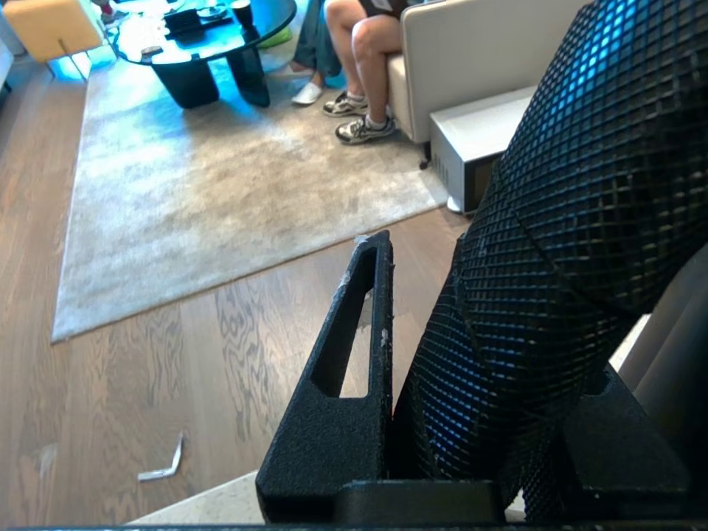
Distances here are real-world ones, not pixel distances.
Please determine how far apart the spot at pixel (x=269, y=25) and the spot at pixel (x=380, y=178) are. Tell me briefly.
roughly 0.96 m
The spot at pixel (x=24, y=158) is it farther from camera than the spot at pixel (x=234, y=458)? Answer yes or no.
yes
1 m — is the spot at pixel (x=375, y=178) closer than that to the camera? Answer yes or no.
no
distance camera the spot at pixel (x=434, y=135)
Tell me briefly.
1.84 m from the camera.
